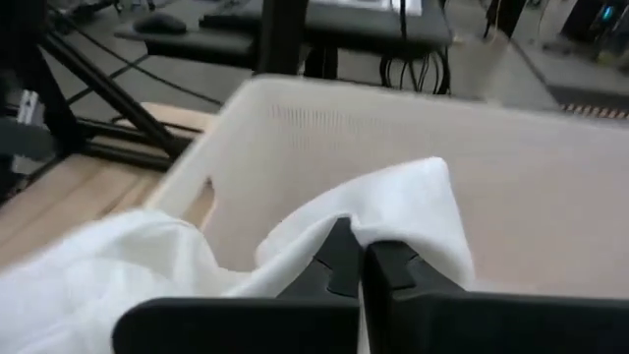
Operator: Find the depth of point (558, 88).
Robot: 272.9 centimeters
Operator: Does point (118, 14) appear deeper in the image than point (128, 165)?
Robot: yes
Operator: Measure how much further back point (156, 112) is relative to point (42, 36).
Robot: 23.5 centimeters
